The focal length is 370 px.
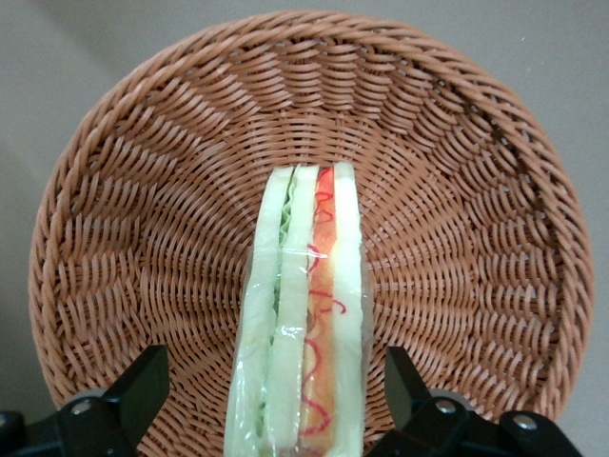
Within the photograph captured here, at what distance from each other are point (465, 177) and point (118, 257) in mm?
216

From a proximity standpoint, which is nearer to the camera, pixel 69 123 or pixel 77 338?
pixel 77 338

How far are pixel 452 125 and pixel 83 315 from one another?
0.23 m

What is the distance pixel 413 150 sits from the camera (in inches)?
8.88

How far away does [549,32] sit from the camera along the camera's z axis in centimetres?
22.8

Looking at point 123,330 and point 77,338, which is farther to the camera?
point 123,330

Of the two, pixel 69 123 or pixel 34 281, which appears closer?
pixel 34 281

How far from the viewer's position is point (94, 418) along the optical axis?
0.10m

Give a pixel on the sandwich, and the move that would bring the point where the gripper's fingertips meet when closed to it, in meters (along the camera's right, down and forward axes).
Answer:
[307,313], offset (0.012, -0.020, -0.013)

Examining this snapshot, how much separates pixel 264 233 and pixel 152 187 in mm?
94

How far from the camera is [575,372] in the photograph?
0.622ft

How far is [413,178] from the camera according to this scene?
22.4 cm

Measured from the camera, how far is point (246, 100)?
212mm

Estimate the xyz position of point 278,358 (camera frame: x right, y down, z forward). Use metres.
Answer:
(-0.011, 0.047, 0.139)

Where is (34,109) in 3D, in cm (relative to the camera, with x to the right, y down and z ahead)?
(-17.7, -8.1, 23.9)

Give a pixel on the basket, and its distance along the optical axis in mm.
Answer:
(458,189), 223 mm

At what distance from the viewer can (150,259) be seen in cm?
23.5

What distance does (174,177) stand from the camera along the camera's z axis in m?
0.23

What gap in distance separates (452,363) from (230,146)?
19.4 centimetres
